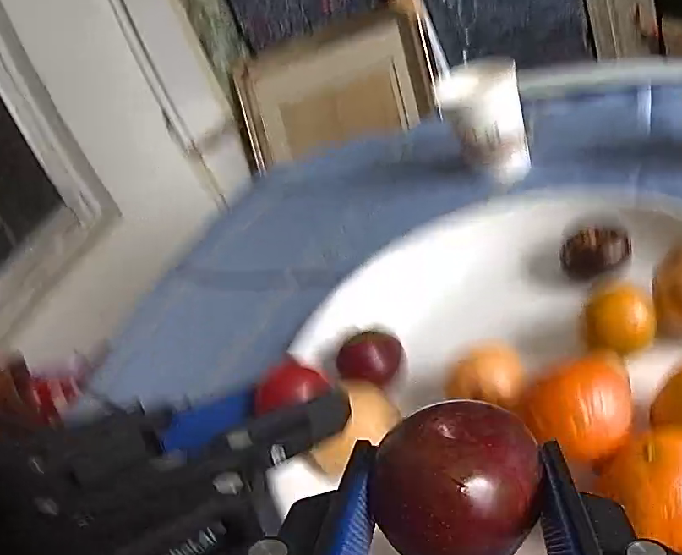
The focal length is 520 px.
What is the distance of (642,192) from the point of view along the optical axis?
1.055 ft

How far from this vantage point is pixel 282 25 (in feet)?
4.92

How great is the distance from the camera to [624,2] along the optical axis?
953mm

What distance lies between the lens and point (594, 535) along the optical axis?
2.78 inches

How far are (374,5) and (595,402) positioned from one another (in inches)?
51.85

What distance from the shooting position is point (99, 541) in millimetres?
100

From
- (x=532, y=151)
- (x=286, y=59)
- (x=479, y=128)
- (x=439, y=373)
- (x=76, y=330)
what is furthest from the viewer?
(x=286, y=59)

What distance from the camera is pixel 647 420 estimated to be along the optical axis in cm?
18.8

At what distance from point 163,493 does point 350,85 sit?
1331 millimetres

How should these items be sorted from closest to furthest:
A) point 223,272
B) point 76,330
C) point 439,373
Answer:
1. point 439,373
2. point 223,272
3. point 76,330

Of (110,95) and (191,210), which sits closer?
(110,95)

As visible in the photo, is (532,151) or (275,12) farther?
(275,12)

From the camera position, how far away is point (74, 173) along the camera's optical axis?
132.5 cm

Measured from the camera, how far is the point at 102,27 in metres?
1.26

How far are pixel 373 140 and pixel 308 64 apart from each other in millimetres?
865

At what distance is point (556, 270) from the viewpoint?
0.29 m

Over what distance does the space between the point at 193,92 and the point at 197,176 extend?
0.26m

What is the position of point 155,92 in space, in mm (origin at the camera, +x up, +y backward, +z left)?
(542, -1412, 570)

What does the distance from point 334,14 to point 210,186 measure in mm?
629

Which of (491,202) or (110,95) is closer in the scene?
(491,202)

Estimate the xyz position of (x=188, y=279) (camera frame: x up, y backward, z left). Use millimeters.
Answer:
(0, -554, 168)

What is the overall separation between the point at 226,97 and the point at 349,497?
166.9cm

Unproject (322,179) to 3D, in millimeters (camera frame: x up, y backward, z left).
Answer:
(113, -601, 24)
